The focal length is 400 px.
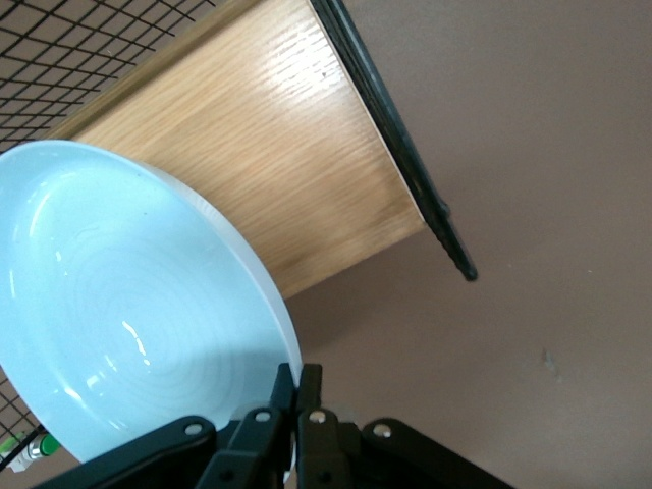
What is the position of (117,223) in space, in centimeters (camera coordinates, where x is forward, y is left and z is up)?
(16.9, 9.1, 1.0)

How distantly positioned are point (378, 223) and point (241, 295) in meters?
0.10

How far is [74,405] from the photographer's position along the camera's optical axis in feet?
0.67

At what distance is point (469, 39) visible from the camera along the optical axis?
0.33m

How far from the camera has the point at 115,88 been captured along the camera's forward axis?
0.21 meters

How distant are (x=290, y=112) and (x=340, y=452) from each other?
0.17 m

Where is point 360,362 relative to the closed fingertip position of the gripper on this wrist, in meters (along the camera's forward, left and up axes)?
(0.272, -0.046, -0.069)

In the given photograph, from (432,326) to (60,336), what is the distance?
12.99 inches

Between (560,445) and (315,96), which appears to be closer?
(315,96)

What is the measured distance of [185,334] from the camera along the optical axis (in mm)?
184

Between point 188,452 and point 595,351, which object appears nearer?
point 188,452

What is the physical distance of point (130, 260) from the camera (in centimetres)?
17.6

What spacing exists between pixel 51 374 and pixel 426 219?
0.22 metres

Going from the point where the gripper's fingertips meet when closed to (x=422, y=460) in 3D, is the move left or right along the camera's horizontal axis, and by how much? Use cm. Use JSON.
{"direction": "right", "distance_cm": 3.4}

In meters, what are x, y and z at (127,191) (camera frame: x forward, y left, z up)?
(0.160, 0.082, 0.022)

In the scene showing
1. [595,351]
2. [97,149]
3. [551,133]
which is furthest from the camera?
[595,351]

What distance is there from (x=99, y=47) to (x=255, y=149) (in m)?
0.26

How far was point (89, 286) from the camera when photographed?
0.19 m

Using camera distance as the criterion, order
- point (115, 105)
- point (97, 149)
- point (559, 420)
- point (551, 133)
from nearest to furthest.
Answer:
1. point (97, 149)
2. point (115, 105)
3. point (551, 133)
4. point (559, 420)

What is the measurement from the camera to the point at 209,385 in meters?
0.19

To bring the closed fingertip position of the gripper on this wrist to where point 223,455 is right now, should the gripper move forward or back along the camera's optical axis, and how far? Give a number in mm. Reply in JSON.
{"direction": "back", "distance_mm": 69}

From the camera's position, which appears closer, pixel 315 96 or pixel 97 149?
pixel 97 149

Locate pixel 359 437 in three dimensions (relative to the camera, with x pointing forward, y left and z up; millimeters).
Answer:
(113, -9, -55)

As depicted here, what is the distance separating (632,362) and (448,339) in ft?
0.63

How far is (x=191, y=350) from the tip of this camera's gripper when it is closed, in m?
0.06

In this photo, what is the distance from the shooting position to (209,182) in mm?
224

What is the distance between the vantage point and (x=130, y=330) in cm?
19.4
